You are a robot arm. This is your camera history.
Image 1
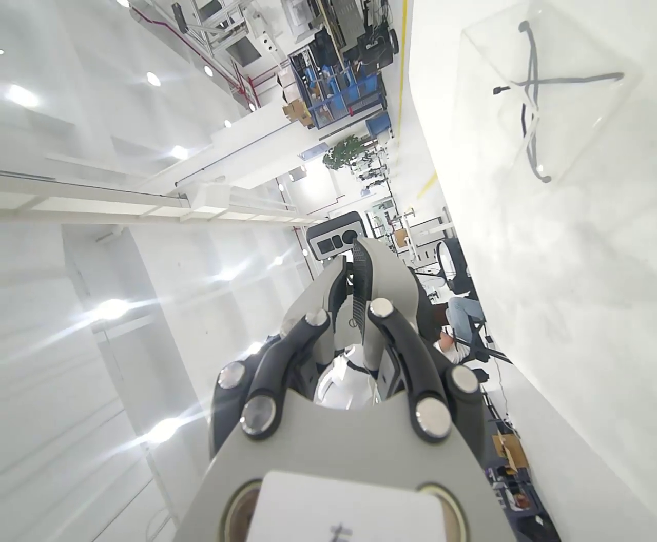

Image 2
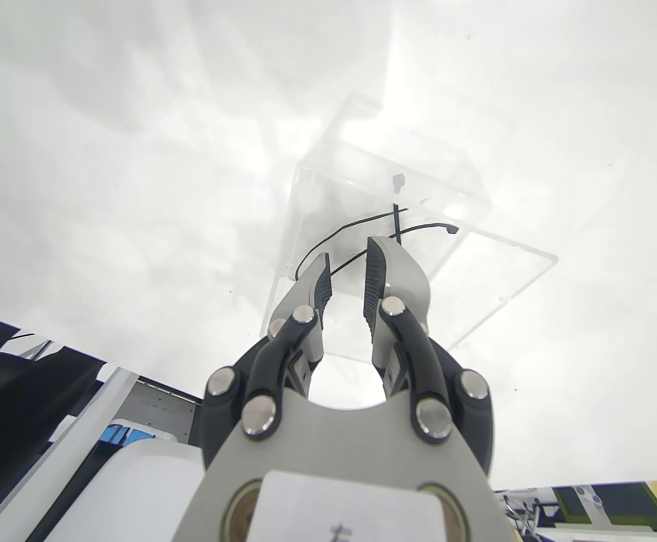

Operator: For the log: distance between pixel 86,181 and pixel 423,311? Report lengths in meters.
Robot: Roughly 0.18 metres.
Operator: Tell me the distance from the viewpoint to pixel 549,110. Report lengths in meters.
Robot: Roughly 0.09 metres.
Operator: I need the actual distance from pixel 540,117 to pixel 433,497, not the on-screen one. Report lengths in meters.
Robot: Roughly 0.13 metres.
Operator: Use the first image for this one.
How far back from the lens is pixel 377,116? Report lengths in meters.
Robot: Roughly 5.17 metres.
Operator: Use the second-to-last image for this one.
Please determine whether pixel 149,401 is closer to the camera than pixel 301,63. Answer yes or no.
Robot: Yes.
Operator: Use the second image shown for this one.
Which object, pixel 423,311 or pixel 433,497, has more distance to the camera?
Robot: Pixel 423,311.
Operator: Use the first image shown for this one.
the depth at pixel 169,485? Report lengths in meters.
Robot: Roughly 3.46 metres.
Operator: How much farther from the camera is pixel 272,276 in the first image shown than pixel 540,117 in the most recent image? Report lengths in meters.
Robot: 5.81 metres.
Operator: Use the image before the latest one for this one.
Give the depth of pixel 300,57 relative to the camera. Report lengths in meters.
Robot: Roughly 4.27 metres.
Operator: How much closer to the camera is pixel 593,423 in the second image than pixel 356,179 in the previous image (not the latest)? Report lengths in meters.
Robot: 6.42 metres.
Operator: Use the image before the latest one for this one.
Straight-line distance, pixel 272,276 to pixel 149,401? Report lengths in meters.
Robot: Roughly 3.12 metres.
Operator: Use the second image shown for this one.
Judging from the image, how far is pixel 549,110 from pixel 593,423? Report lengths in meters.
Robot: Roughly 0.36 metres.
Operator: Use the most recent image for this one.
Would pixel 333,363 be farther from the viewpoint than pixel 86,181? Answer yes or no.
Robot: Yes.
